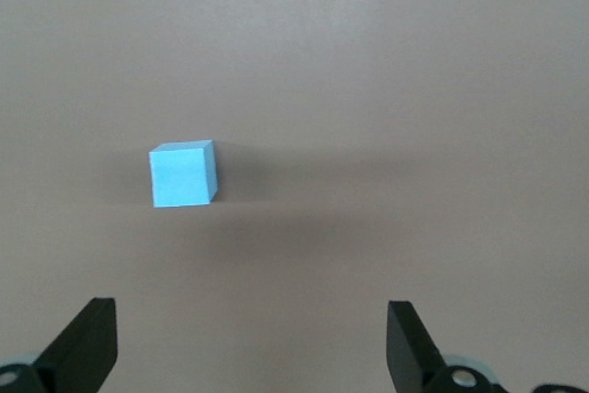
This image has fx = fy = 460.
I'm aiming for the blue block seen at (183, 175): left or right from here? left
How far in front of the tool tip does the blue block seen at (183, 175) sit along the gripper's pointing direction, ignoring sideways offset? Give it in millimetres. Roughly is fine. 322 mm
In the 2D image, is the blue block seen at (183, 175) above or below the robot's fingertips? above
